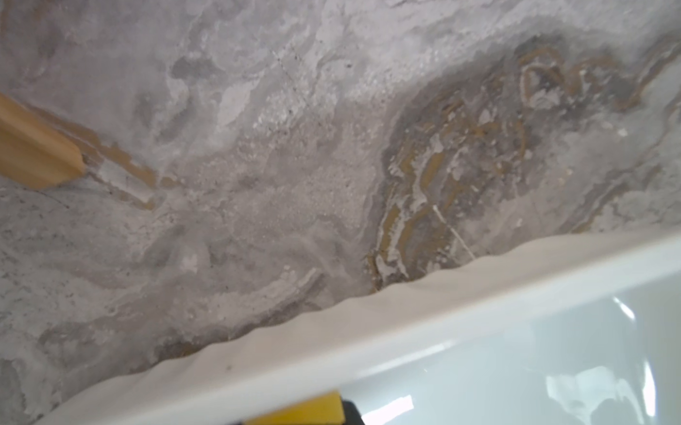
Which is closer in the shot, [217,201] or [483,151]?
[217,201]

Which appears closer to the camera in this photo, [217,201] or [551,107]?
[217,201]

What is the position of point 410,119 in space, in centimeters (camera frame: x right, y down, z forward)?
(2.3, -3.0, 12.1)

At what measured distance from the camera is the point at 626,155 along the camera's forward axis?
138 millimetres

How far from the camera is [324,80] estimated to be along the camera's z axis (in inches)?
4.50

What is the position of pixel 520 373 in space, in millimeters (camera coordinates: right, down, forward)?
(65, 56, 127)

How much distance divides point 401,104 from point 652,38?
96 millimetres

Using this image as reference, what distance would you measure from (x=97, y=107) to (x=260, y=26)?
2.32 inches

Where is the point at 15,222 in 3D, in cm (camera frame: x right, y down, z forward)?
(-10.6, 0.3, 9.3)

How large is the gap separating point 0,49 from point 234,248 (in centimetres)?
9.5

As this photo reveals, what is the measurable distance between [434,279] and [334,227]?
3.9cm

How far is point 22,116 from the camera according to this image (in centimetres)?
7.8

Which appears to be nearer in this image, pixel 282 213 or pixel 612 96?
pixel 282 213

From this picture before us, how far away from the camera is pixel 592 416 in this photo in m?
0.132

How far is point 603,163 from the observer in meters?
0.136

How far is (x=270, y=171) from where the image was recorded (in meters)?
0.110

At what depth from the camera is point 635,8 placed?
0.138 meters

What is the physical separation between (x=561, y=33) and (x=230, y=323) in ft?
0.498

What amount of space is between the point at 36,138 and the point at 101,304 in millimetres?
51

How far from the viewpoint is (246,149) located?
10.8cm

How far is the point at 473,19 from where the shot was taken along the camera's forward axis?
0.126m
